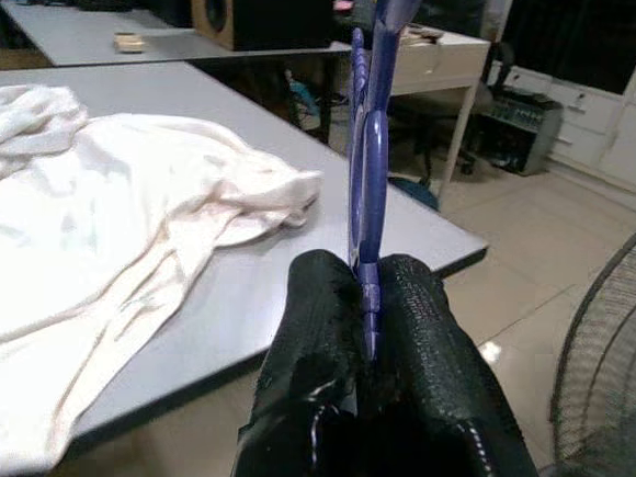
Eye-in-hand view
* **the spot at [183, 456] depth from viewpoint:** 0.92m
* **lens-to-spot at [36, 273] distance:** 0.29m
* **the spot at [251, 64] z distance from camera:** 0.94m
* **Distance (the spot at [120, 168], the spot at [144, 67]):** 0.54m
